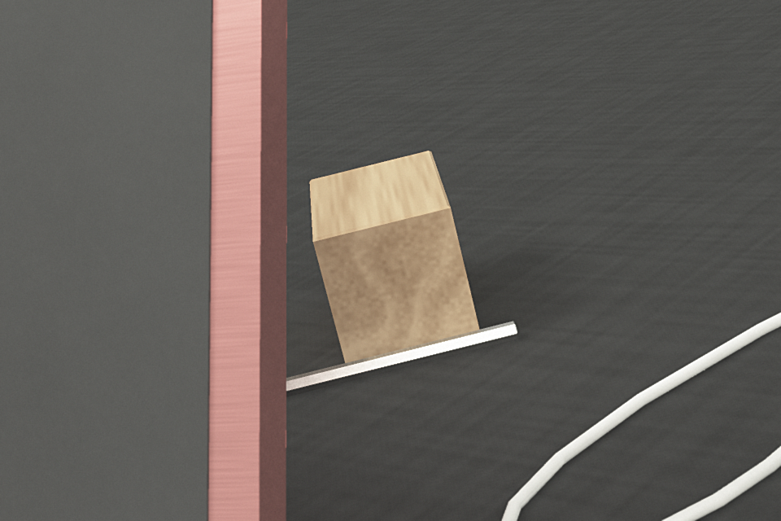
1. Distance of the spot at pixel x=220, y=480 from camera < 0.1 m?
nope
2. Distance of the block seen at x=390, y=256 from camera < 1.2 m?
yep
3. Distance of the spot at pixel x=215, y=181 from camera < 0.1 m?
nope
4. Distance of the spot at pixel x=534, y=455 from camera < 0.18 m?
nope
5. Distance of the spot at pixel x=290, y=492 from camera < 0.24 m?
nope
6. Distance of the spot at pixel x=567, y=422 from camera < 0.3 m?
nope
7. what is distance of the spot at pixel x=380, y=56 to the camera
A rough figure will do. Tell me briefly.
0.89 m.
8. Say the depth of the spot at pixel x=731, y=140. A rough figure will do. Answer in a sentence.
It's roughly 0.60 m from the lens.
